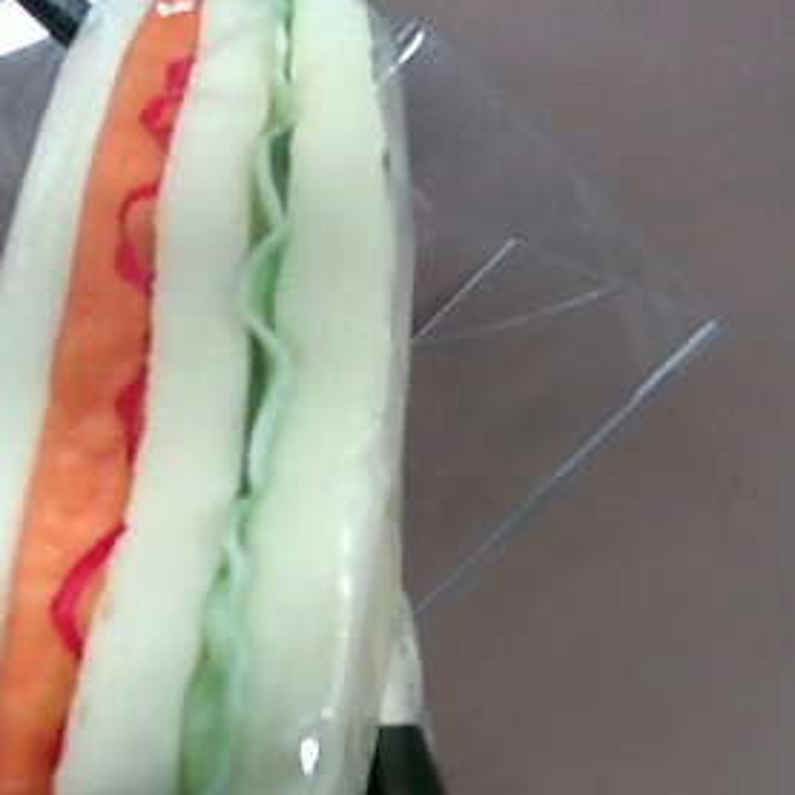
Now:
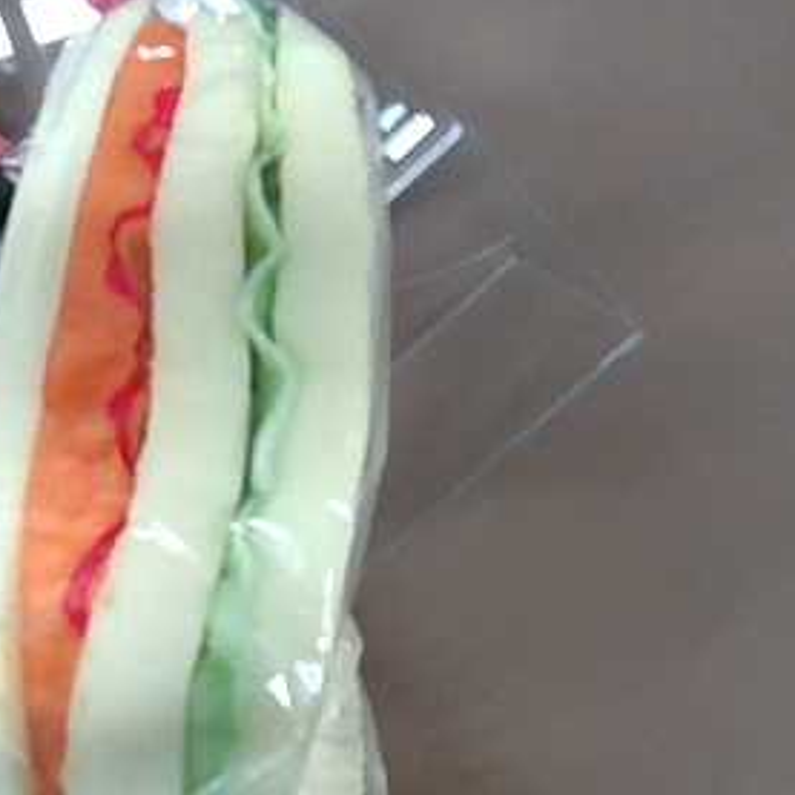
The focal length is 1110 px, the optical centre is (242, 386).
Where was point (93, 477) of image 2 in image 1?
moved
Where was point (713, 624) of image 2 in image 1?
[793, 686]
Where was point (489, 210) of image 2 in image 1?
[477, 181]
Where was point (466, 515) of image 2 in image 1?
[473, 569]
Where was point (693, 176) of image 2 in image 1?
[735, 121]
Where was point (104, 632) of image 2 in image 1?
moved
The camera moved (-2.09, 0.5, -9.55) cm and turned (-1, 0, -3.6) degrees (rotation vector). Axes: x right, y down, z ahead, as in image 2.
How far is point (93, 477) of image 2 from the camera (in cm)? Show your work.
Same point in image 1: it moved, so can't triangulate
Estimated depth ≈ 12.6 cm
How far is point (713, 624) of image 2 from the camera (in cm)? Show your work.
Same point in image 1: (793, 686)
Lens distortion: small
With the camera's turn undone = (793, 686) rotated by (1, 0, 3.6) degrees = (771, 699)
Parallax in y = 699 − 624 = 75 px
Pixels from centre = 699 − 386 = 313 px
Depth = (focal length × move down − pixels from centre × move ahead) / parallax = (1110 × 0.5 − 313 × (-9.55)) / 75 = (555 − (-2989.15)) / 75 = 3544.15 / 75 = 47.3 cm
